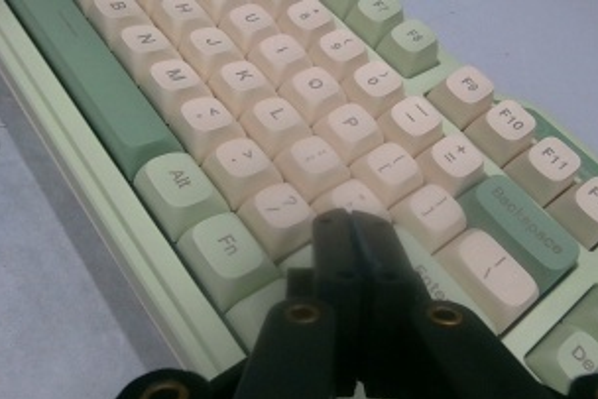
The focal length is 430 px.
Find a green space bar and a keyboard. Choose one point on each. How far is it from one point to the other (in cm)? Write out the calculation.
Green space bar: at (136, 138), depth ≈ 11.8 cm
Keyboard: at (235, 114), depth ≈ 13.4 cm
Gap in the image plane ≈ 2.7 cm
Depth gap = 13.4 − 11.8 = 1.6 cm
Total distance = √(gap in the image plane² + depth gap²) = √(2.7² + 1.6²) = 3.1 cm
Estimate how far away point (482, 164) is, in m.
0.133
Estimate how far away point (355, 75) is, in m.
0.144
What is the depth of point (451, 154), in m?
0.133
